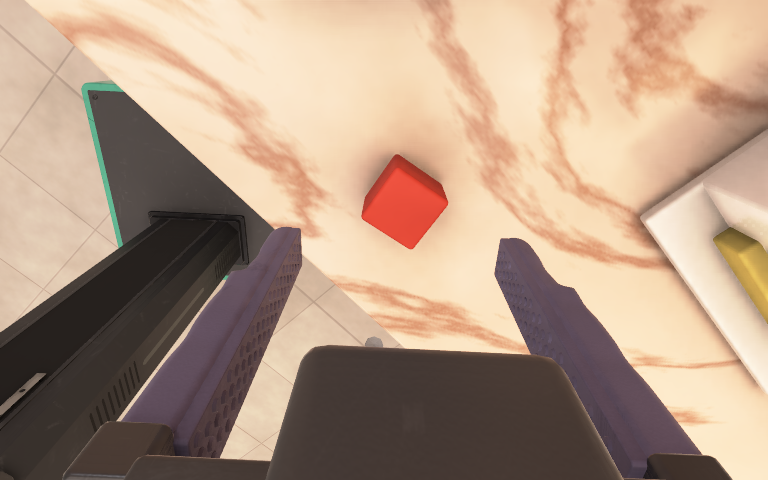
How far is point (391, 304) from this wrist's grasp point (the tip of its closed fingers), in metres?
0.09

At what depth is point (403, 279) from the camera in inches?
9.44

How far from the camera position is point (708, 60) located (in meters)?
0.19

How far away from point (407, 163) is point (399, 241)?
0.127ft

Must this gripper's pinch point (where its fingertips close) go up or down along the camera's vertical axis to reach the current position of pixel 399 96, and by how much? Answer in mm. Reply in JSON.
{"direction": "up", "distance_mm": 73}

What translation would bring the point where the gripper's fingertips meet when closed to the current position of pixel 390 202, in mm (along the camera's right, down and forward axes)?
(-3, -22, 21)

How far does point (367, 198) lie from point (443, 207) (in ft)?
0.13

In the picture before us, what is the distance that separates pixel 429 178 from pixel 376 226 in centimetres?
3.7

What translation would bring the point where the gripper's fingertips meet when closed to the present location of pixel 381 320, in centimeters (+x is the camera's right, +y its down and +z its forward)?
(-0.8, 4.4, 8.3)

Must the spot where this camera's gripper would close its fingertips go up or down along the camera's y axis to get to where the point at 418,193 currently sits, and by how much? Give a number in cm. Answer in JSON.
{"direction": "up", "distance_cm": 2.6}

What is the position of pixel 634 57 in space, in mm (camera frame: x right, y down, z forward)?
(114, -83, 190)

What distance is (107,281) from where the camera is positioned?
670mm

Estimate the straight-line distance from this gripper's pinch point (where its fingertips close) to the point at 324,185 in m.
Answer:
0.07

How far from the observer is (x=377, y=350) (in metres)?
0.05

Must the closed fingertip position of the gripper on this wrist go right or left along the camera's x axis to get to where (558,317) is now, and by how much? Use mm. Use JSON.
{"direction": "right", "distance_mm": 42}

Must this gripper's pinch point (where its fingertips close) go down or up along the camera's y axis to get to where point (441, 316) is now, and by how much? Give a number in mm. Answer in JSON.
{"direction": "down", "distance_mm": 41}

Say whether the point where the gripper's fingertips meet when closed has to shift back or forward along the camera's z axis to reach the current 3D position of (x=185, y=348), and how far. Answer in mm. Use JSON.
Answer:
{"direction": "back", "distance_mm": 73}

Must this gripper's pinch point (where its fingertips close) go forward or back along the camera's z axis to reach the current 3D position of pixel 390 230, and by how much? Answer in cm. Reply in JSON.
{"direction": "forward", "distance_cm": 2.6}

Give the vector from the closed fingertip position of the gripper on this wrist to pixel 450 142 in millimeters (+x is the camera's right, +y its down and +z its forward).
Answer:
(27, -53, 39)

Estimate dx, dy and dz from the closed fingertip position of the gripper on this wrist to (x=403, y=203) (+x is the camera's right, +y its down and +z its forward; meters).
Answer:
(0.003, -0.021, 0.021)
